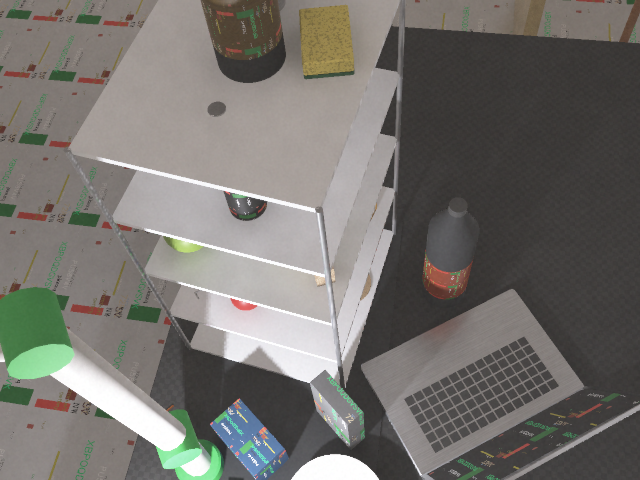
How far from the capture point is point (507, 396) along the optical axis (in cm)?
130.5

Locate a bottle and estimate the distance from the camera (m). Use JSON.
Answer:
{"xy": [449, 254], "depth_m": 1.229}

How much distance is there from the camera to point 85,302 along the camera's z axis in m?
2.232

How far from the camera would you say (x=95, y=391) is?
2.700 feet

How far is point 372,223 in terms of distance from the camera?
132.9 centimetres

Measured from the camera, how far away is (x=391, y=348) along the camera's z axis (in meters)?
1.383

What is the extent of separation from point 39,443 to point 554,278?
1.483m

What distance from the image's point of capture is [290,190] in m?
0.801

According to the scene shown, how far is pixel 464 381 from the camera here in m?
1.324

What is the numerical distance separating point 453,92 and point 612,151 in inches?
15.11

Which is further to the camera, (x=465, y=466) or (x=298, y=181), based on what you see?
(x=465, y=466)

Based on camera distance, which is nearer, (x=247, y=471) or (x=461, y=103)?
(x=247, y=471)

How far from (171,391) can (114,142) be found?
0.661 meters

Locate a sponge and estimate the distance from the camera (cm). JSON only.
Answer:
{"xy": [326, 42], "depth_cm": 87.3}

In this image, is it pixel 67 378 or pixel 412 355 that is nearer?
pixel 67 378

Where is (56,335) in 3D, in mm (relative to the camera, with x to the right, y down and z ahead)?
(-257, 93, 694)

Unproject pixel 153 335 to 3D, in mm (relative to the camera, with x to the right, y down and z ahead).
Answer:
(-506, 290, 2159)

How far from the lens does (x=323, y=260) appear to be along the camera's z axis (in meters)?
0.880

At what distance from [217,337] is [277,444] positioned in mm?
277
